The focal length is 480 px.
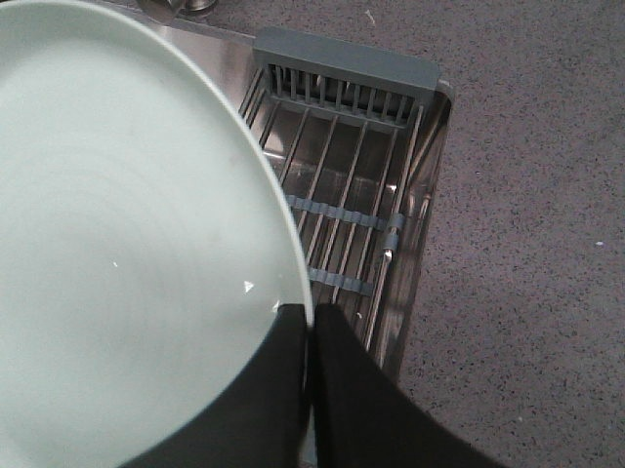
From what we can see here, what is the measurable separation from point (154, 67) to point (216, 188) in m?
0.04

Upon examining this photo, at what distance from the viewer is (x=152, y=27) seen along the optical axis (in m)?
0.52

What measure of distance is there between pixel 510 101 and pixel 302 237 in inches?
9.47

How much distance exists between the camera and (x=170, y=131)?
6.84 inches

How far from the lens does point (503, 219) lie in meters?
0.42

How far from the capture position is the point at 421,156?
1.534 ft

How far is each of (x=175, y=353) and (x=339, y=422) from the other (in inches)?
4.82

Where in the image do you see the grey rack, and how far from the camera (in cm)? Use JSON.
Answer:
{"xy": [342, 58], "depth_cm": 49.1}

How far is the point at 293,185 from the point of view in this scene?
50.4 centimetres

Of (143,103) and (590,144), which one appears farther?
(590,144)

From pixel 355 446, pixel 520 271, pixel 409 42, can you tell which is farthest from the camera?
pixel 409 42

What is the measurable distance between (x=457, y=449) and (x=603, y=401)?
1.179 feet

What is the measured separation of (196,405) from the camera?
0.17 meters

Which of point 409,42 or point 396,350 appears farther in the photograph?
point 409,42

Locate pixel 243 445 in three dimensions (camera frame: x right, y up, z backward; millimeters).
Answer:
(-9, -29, -62)

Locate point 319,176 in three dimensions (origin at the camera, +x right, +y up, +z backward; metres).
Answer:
(0.007, 0.044, -0.509)

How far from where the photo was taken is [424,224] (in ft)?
1.37

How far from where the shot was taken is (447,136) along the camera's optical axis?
1.488 ft
